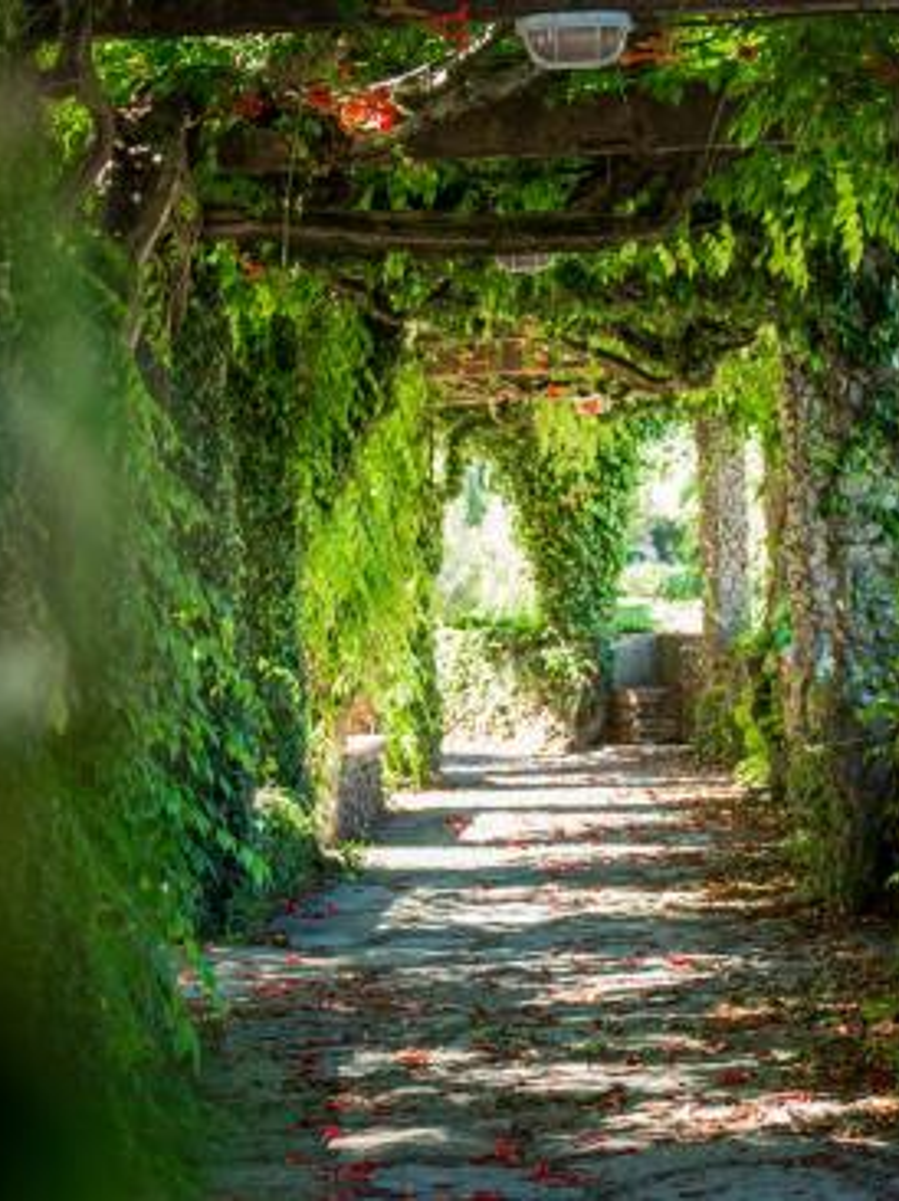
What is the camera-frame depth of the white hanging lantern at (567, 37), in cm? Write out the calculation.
Edge pixels: (515, 31), (634, 26)
Physical size parallel to the image plane ≈ 32.4 cm
Size in pixels = √((634 - 515)² + (31 - 26)²) = 119 px
Focal length ≈ 2090 px
Distance from the camera = focal length · physical size / size in pixels = 2090 · 32.4 / 119 = 569.0 cm
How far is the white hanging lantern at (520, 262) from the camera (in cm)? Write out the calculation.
Edge pixels: (494, 262), (554, 260)
Physical size parallel to the image plane ≈ 28.2 cm
Size in pixels = √((554 - 494)² + (262 - 260)²) = 60 px
Distance from the camera = focal length · physical size / size in pixels = 2090 · 28.2 / 60 = 982.3 cm
